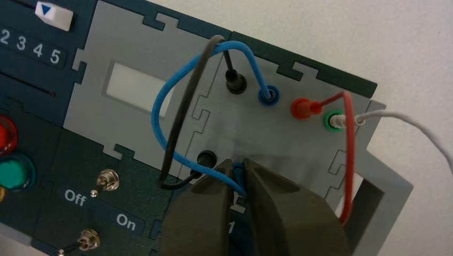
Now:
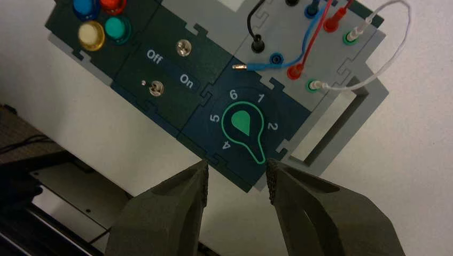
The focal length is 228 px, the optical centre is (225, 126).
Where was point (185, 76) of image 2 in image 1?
[122, 216]
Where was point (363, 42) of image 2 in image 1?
[354, 126]
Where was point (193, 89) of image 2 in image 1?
[138, 231]
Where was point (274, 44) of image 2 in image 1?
[229, 151]
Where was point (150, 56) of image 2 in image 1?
[69, 198]
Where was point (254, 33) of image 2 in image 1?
[196, 142]
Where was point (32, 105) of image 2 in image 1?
out of view
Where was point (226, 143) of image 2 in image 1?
out of view
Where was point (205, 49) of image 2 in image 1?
[138, 176]
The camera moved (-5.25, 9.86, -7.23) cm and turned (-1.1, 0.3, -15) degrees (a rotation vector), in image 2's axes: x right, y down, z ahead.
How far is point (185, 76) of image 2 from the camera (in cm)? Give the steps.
Match in image 1: (122, 216)
Lens distortion: small
With the camera's turn undone = (122, 216) rotated by (1.1, -0.3, 15) degrees = (102, 182)
Shift in y = 182 - 76 = 106 px
Pixels from centre = 182 - 126 = 56 px
Depth = (focal length × move down - pixels from centre × move ahead) / shift = (228 × 9.86 - 56 × (-7.23)) / 106 = (2248.08 - (-404.88)) / 106 = 2652.96 / 106 = 25.0 cm
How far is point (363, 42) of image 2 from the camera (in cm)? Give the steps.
Match in image 1: (354, 126)
Lens distortion: small
With the camera's turn undone = (354, 126) rotated by (1.1, -0.3, 15) degrees = (348, 155)
Shift in y = 155 - 42 = 113 px
Pixels from centre = 155 - 126 = 29 px
Depth = (focal length × move down - pixels from centre × move ahead) / shift = (228 × 9.86 - 29 × (-7.23)) / 113 = (2248.08 - (-209.67)) / 113 = 2457.75 / 113 = 21.8 cm
